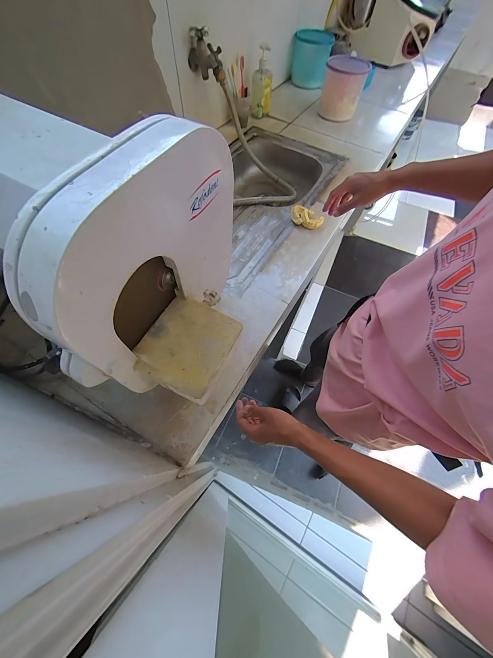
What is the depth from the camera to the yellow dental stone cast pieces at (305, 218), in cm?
71.2
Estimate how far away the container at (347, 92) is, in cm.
98.3
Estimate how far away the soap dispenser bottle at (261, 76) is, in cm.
92.8
